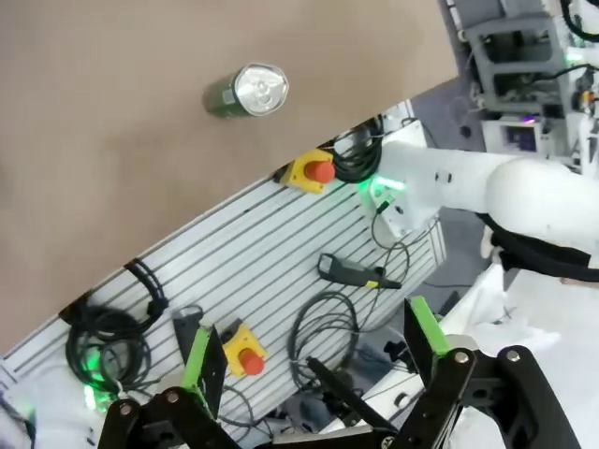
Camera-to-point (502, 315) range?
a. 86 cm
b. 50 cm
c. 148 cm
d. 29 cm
a
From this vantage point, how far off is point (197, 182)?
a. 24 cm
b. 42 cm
b
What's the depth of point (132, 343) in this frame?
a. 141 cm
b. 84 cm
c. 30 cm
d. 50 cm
d
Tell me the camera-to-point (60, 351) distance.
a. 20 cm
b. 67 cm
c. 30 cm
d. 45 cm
d
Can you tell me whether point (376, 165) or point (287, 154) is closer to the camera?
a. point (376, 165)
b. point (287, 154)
b
